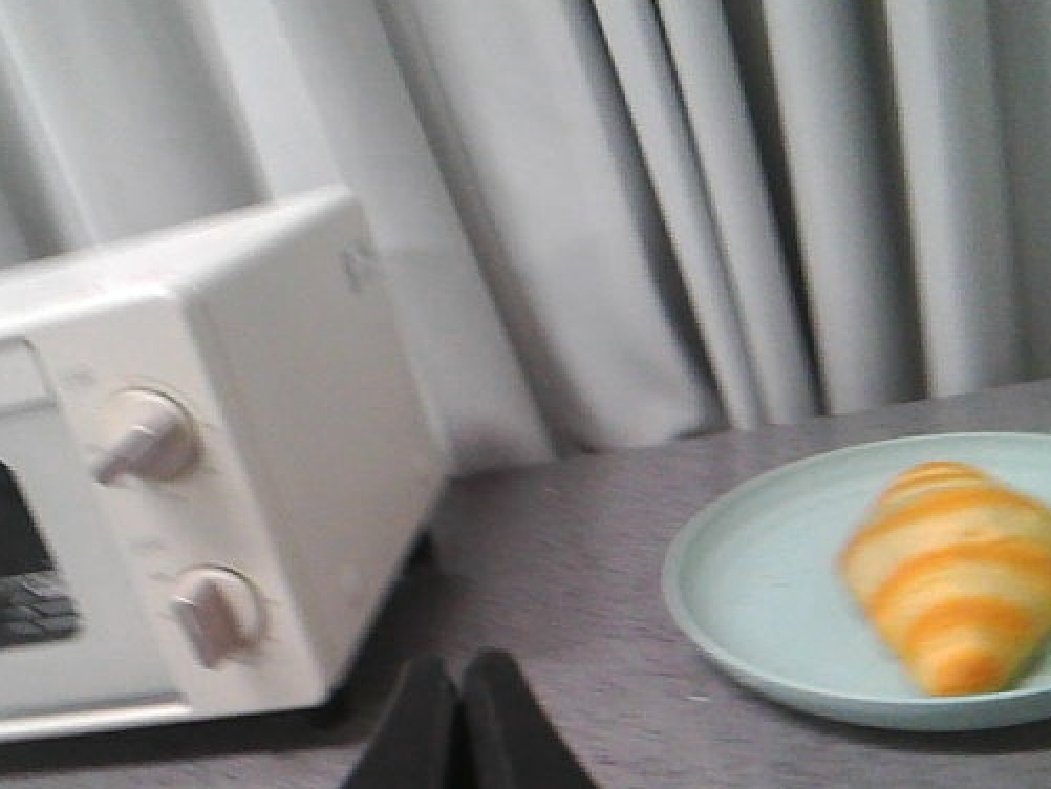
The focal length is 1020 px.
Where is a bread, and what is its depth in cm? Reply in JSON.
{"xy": [961, 569], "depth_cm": 35.7}
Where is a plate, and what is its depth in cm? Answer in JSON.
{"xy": [752, 588], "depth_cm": 45.2}
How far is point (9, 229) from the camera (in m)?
0.724
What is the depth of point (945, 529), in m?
0.371
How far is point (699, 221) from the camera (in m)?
0.588
